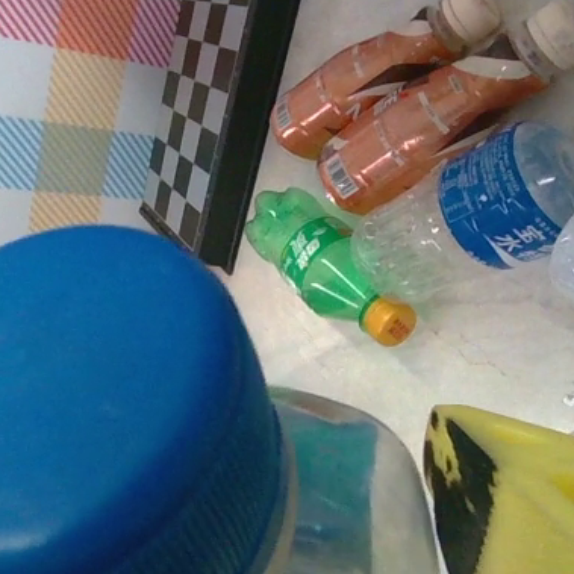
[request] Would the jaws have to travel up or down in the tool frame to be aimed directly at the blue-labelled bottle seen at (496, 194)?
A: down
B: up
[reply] A
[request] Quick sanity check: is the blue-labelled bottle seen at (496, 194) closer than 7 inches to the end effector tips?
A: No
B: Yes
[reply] A
